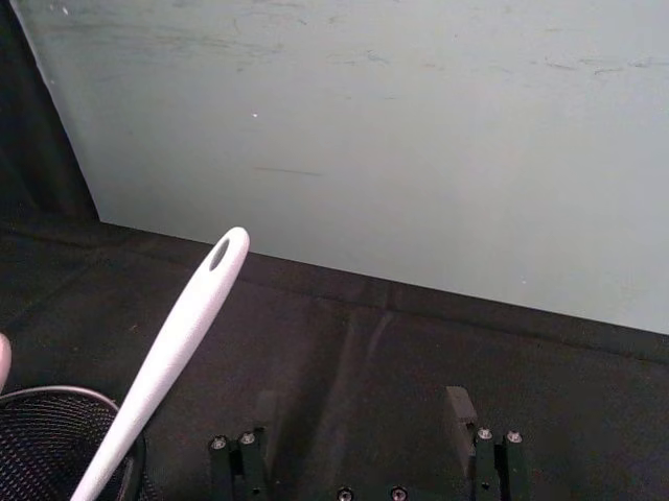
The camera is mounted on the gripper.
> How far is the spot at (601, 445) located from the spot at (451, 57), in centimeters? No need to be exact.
46 cm
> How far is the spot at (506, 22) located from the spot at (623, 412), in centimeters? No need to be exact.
44 cm
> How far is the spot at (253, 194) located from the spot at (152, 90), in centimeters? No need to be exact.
24 cm
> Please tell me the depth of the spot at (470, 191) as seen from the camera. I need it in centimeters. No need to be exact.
62 cm
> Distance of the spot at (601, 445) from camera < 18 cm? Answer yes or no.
no
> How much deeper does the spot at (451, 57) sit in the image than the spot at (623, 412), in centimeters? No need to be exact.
27 cm
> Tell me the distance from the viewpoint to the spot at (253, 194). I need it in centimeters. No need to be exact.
75 cm
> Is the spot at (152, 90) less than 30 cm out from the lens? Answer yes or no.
no
